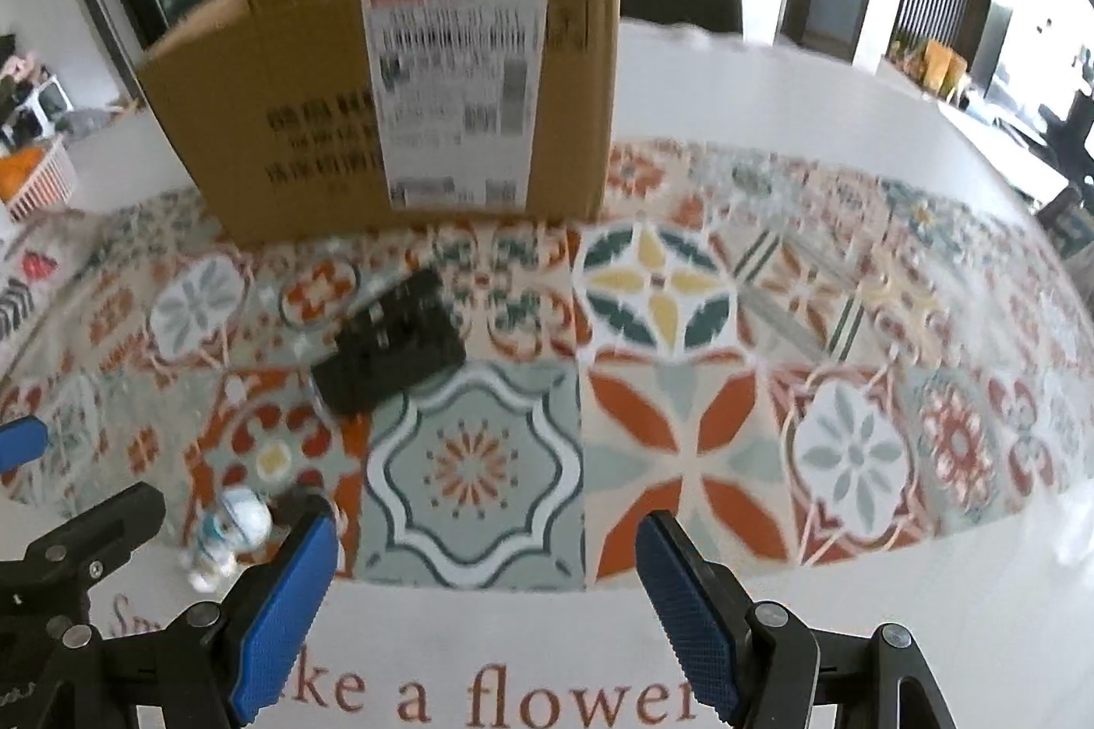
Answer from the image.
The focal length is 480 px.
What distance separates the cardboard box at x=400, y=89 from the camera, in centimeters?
18.4 cm.
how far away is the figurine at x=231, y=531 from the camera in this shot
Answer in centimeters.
16.8 cm.
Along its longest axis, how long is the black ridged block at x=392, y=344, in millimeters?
67 mm.
